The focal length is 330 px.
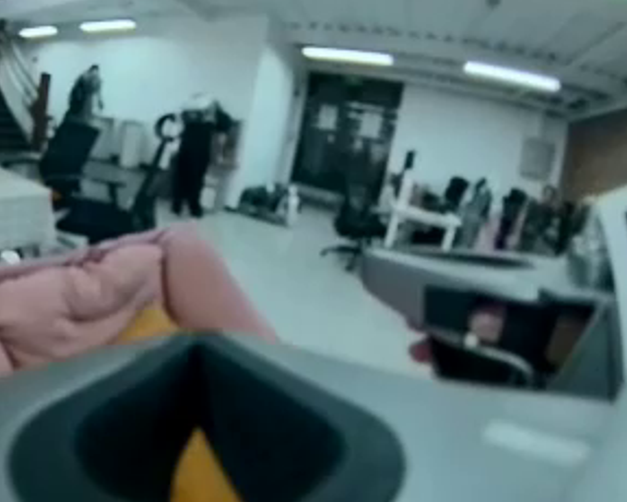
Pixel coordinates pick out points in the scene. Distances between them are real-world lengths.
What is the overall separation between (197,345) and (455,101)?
541.8 cm

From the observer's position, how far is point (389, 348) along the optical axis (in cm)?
221.6

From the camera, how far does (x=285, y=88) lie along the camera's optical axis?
14.713 ft

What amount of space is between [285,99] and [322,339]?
3.686 metres

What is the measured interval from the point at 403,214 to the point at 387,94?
8.557 ft

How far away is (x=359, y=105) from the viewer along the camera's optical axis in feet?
15.540

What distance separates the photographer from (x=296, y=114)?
4825 millimetres

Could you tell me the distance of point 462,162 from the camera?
4.797 meters

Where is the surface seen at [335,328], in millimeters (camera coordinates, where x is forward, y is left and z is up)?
(2265, -149, -502)

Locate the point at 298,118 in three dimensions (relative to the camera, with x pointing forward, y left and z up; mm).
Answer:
(4851, 156, 1993)

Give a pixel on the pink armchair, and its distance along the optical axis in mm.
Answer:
[64, 302], 394 mm

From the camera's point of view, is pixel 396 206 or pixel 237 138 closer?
pixel 396 206

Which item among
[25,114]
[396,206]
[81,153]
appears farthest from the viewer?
[25,114]

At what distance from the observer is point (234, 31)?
358.1 centimetres

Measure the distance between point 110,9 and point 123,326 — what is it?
17.129ft

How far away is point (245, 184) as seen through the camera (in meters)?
4.206

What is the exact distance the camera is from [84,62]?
3.760 metres

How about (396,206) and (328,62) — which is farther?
(328,62)
